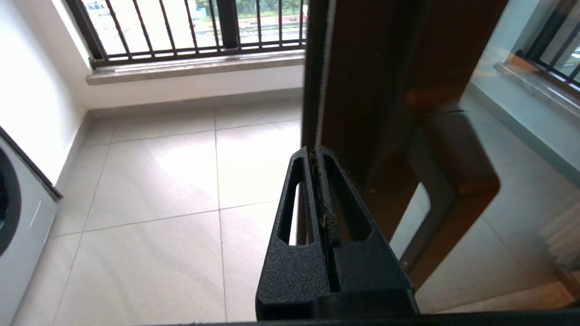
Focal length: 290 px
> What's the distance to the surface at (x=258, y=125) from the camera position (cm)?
Looks like 197.2 cm.
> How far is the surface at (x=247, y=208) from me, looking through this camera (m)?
I'd estimate 1.515 m.
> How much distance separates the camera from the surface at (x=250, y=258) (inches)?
Depth: 52.5 in.
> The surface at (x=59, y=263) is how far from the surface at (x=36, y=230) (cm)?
Around 18.8 cm.
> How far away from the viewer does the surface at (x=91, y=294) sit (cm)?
Its depth is about 122.0 cm.
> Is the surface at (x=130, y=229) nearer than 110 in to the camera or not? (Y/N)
Y.
